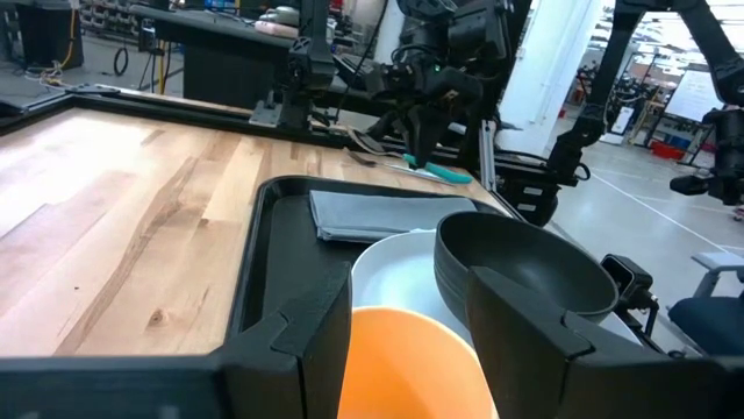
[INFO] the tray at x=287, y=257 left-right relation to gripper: left
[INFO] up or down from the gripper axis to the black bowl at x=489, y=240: down
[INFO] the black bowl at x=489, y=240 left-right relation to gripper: right
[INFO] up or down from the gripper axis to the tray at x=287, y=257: down
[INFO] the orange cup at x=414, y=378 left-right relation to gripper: right
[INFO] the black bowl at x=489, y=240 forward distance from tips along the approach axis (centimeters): 25.9
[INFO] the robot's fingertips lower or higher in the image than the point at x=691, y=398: higher
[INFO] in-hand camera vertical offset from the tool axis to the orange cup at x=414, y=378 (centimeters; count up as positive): -10.9
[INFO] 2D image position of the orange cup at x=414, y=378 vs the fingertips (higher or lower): lower
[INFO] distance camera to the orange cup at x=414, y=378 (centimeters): 21.7
